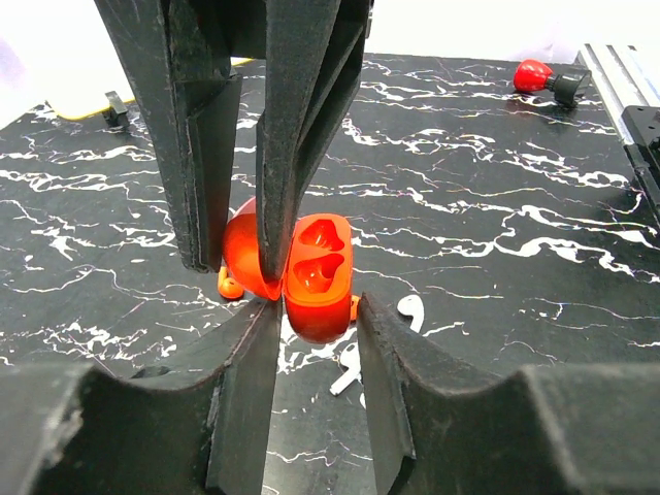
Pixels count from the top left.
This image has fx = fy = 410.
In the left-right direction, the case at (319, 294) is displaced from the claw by 0.001 meters to the right.
